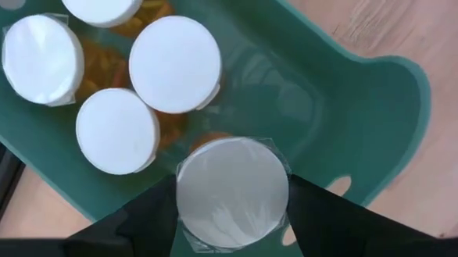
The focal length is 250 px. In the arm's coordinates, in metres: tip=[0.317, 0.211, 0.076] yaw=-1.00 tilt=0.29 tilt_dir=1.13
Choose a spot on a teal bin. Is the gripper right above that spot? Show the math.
Teal bin: pixel (337, 104)
Spot straight below the gripper: (233, 187)
Gap right in the picture ≈ 0.061 m
Gap up in the picture ≈ 0.038 m
Picture right, in the arm's axes = (cos(yaw), sin(yaw)) = (cos(-1.00), sin(-1.00)) = (0.540, -0.841)
Picture up, in the arm's axes = (-sin(yaw), cos(yaw)) = (0.841, 0.540)
Move = gap right · picture right + gap up · picture up = 0.061 · (0.540, -0.841) + 0.038 · (0.841, 0.540) = (0.065, -0.031) m
Target = tip + move = (0.317, 0.211) + (0.065, -0.031) = (0.382, 0.180) m
Distance to move = √(0.065² + (-0.031)²) = 0.072 m
Lined up (within 0.02 m)? 0.072 ≥ 0.02, so no
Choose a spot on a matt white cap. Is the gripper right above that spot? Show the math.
Matt white cap: pixel (44, 58)
Spot straight below the gripper: (233, 187)
Gap right in the picture ≈ -0.096 m
Gap up in the picture ≈ 0.059 m
Picture right, in the arm's axes = (cos(yaw), sin(yaw)) = (cos(-1.00), sin(-1.00)) = (0.540, -0.841)
Picture up, in the arm's axes = (-sin(yaw), cos(yaw)) = (0.841, 0.540)
Move = gap right · picture right + gap up · picture up = -0.096 · (0.540, -0.841) + 0.059 · (0.841, 0.540) = (-0.002, 0.113) m
Target = tip + move = (0.317, 0.211) + (-0.002, 0.113) = (0.315, 0.324) m
Distance to move = √((-0.002)² + 0.113²) = 0.113 m
Lined up (within 0.02 m)? 0.113 ≥ 0.02, so no
